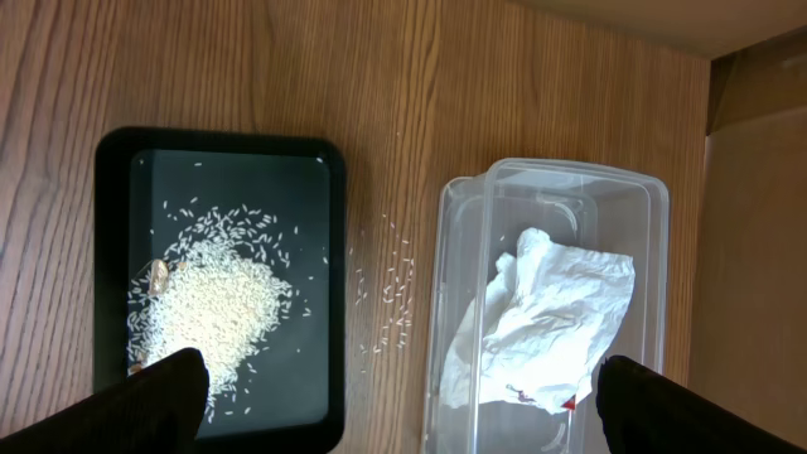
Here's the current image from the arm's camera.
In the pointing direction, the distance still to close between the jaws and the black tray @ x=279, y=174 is 287 mm.
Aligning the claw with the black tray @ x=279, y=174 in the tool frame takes 115 mm to the left and 48 mm down.
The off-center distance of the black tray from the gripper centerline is 115 mm to the left.
